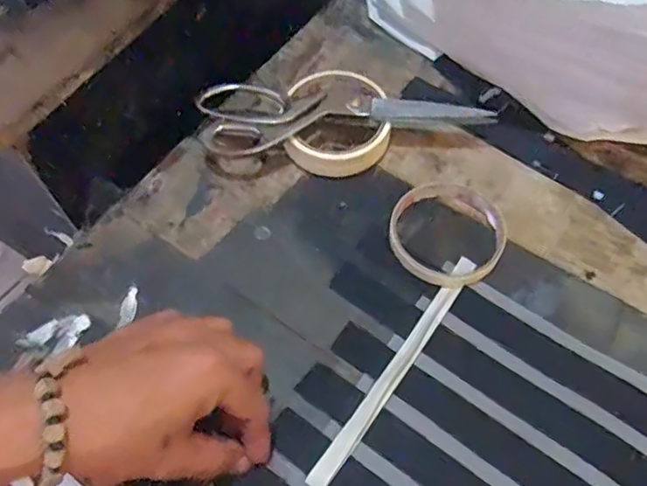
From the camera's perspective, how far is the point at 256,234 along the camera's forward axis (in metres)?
0.45

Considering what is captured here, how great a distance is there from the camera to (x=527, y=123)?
0.49m

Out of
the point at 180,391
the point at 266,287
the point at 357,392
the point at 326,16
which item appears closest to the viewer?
the point at 180,391

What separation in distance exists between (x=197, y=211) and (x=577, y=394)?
297mm

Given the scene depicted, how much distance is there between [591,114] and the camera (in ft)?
1.57

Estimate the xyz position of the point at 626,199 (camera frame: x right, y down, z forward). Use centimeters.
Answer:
(23.5, -3.4, 46.3)

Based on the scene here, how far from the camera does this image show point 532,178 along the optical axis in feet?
1.55

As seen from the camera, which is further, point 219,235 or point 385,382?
point 219,235

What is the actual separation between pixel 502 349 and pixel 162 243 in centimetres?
25.5

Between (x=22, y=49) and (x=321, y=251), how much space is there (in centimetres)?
29.7

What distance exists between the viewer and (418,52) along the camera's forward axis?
541 millimetres

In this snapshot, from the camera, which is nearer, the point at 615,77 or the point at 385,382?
the point at 385,382

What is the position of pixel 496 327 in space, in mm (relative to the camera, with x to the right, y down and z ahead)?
(120, 58, 414)

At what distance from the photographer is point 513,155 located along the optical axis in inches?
18.91

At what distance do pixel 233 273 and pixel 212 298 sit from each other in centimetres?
2.5

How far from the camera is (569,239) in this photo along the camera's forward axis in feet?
1.47

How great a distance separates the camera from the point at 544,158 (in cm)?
48.0

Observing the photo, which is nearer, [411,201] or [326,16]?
[411,201]

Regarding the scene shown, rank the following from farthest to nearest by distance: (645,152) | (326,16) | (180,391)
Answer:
(326,16), (645,152), (180,391)

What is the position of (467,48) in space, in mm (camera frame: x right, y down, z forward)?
(120, -162, 499)

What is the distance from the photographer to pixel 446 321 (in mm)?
419

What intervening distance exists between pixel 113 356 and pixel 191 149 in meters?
0.23

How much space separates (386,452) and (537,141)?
0.27 metres
